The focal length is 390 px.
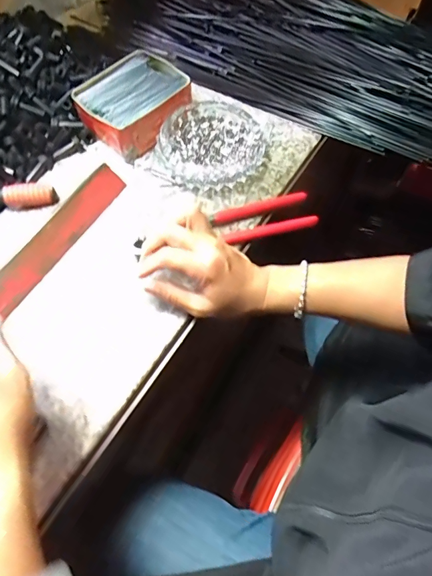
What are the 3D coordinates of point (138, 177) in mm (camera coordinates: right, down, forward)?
(-96, -137, 479)

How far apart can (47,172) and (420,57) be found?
524mm

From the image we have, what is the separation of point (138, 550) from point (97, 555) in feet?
0.176

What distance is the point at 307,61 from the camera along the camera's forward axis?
542 mm

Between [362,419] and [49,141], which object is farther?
[49,141]

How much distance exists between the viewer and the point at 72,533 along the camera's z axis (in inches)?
16.94

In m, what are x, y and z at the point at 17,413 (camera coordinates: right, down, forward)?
(-0.120, 0.076, 0.235)

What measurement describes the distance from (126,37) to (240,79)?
22.2 centimetres

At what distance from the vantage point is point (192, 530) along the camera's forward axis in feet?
1.383

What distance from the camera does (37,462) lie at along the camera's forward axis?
1.057ft

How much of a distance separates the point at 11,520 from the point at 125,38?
2.198 ft

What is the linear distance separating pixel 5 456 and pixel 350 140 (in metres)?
0.481

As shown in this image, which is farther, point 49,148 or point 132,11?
point 132,11

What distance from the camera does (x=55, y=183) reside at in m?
0.486

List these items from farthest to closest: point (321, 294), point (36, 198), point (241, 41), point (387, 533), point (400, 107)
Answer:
point (241, 41), point (400, 107), point (36, 198), point (321, 294), point (387, 533)

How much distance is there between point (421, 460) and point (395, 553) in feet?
0.210

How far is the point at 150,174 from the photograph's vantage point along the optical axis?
473mm

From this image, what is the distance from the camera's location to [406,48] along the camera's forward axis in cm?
54.7

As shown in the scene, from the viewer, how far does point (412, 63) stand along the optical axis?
52.7 centimetres

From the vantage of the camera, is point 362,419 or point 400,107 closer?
point 362,419

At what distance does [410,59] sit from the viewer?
0.532 meters

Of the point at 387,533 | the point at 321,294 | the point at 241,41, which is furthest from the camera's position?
the point at 241,41

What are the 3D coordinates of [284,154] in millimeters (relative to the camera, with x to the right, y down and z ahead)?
(85, -165, 478)
